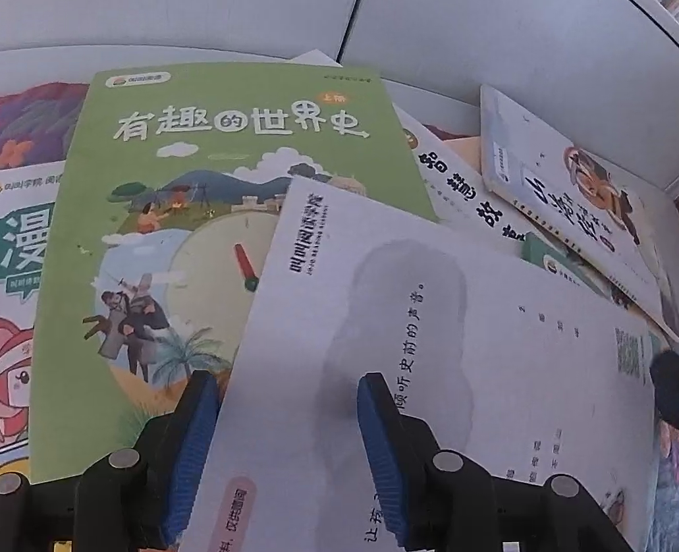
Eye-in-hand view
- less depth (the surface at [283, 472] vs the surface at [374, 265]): The surface at [283, 472]
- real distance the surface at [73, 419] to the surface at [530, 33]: 0.389 m
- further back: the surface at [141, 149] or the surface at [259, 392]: The surface at [141, 149]
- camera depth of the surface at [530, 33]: 0.268 m
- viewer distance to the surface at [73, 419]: 0.104 m
